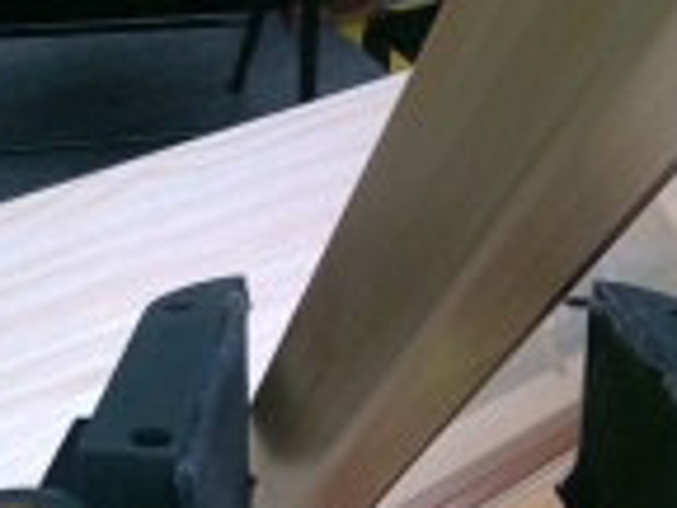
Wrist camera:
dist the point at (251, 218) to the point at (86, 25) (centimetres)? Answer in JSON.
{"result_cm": 73}
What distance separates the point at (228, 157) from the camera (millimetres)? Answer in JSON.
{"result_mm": 502}
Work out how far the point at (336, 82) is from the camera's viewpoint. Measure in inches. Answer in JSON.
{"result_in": 67}
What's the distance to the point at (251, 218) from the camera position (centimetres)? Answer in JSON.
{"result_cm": 47}
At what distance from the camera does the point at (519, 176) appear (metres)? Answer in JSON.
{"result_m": 0.07}
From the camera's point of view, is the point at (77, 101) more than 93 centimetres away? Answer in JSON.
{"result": true}
